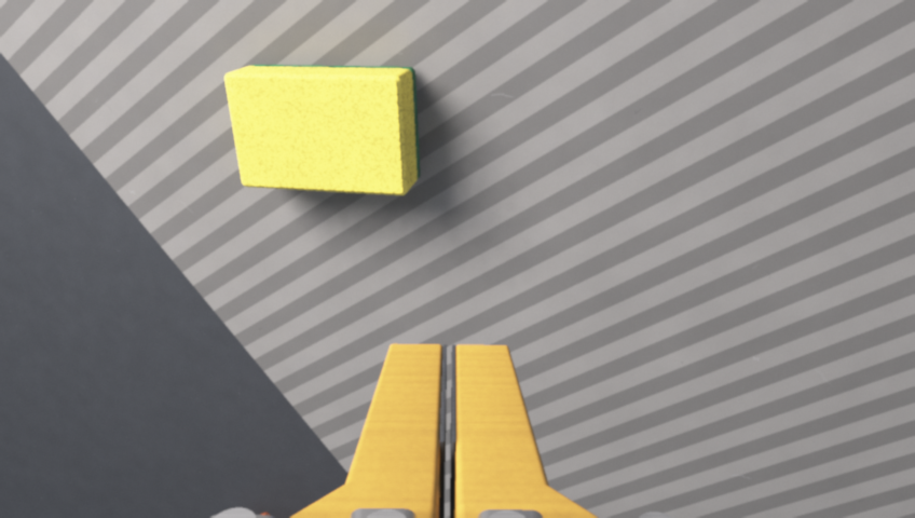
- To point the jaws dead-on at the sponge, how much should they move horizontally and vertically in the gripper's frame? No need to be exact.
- The offset is 3 inches left and 0 inches up.
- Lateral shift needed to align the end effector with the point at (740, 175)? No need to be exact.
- Approximately 6 inches right.
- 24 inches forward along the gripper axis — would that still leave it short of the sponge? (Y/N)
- N
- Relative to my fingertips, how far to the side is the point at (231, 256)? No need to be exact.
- 6 inches left, approximately.
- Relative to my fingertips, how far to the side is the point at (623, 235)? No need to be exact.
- Maybe 4 inches right.
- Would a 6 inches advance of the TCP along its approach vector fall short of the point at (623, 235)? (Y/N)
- Y
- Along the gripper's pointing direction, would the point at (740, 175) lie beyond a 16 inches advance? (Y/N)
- N
